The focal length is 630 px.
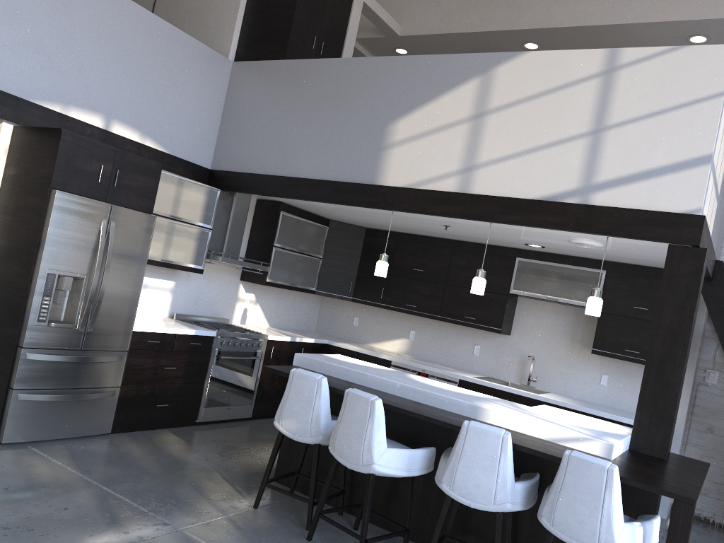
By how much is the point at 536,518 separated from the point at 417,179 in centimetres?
263

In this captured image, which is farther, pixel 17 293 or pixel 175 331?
pixel 175 331

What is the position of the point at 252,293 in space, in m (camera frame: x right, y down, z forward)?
(-1.24, 0.14, 7.04)

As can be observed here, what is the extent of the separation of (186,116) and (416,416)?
3756 millimetres

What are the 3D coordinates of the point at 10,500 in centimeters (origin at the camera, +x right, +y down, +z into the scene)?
(-192, 120, 342)

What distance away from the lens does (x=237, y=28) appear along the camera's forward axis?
6.27 m

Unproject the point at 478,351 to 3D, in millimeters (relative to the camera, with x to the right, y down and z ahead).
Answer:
(1294, 785, 6975)

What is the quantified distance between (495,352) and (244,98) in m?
3.74

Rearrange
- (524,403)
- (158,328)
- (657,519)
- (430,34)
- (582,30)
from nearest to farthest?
(657,519) < (158,328) < (524,403) < (582,30) < (430,34)

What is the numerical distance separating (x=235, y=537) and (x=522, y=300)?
426cm

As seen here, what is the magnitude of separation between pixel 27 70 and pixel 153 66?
3.72 feet

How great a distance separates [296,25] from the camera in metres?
6.00

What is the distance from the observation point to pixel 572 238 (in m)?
5.16

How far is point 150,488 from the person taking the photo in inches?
158

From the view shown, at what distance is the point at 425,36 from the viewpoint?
7.38 metres

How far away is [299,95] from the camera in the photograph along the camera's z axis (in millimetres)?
5735

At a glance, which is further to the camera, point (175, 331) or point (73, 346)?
point (175, 331)

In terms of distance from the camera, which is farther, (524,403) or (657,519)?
(524,403)

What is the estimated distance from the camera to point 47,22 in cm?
467

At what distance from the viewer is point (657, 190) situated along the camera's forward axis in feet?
13.3

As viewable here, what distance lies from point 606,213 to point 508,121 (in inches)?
40.6

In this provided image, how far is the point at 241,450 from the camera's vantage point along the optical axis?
5.28m

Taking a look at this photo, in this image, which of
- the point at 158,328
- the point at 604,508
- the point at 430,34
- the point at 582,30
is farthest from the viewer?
the point at 430,34
